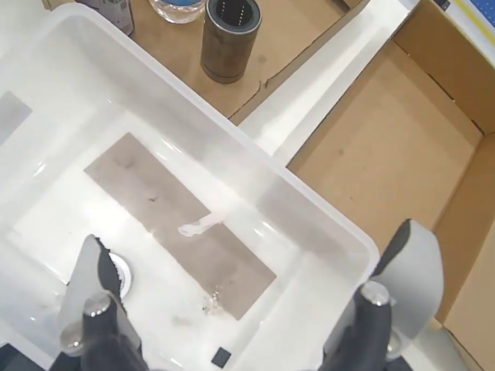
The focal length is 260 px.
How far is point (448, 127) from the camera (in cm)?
35.0
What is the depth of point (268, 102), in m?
0.299
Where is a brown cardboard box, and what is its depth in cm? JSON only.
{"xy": [301, 14], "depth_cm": 31.9}
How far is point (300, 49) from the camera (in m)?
0.311
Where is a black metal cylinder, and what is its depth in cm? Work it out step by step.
Location: (232, 14)
Edge pixels: (203, 33), (254, 38)
Span in the image = sqrt((254 - 203)**2 + (38 - 33)**2) = 51 px
Actual span ~ 4.8 cm
Depth = focal length * actual span / span in the image = 260 * 4.8 / 51 = 24.5 cm
